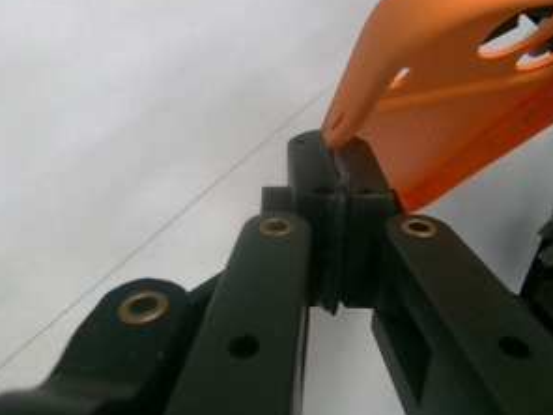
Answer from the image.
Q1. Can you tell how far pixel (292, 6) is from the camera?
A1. 0.31 meters or so.

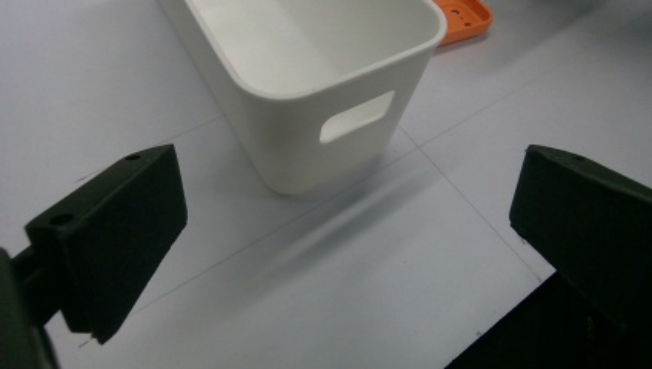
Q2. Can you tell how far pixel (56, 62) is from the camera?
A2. 0.25 meters or so.

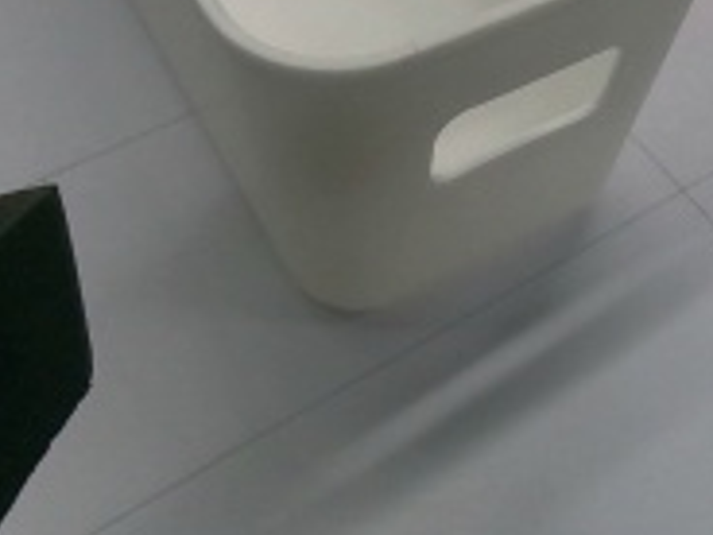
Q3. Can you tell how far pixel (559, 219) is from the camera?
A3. 0.22 meters or so.

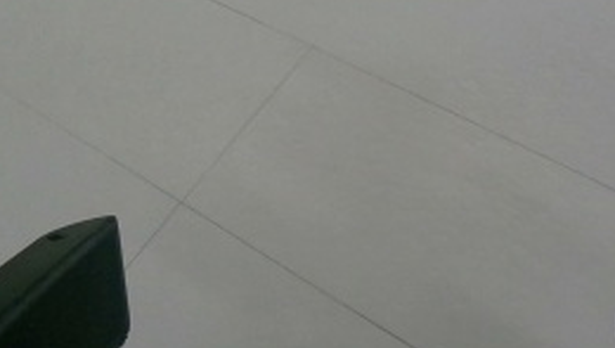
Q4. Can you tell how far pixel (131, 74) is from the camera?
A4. 0.24 meters or so.

